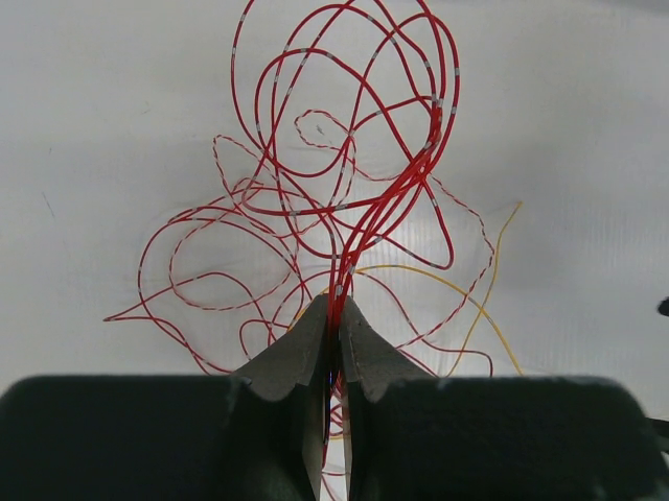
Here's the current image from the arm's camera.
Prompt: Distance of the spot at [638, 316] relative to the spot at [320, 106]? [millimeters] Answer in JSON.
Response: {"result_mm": 285}

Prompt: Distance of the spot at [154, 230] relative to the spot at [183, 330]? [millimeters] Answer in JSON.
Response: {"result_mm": 71}

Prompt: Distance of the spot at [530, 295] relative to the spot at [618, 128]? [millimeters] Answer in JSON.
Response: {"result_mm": 136}

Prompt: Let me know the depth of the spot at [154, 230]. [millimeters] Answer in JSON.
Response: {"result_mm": 274}

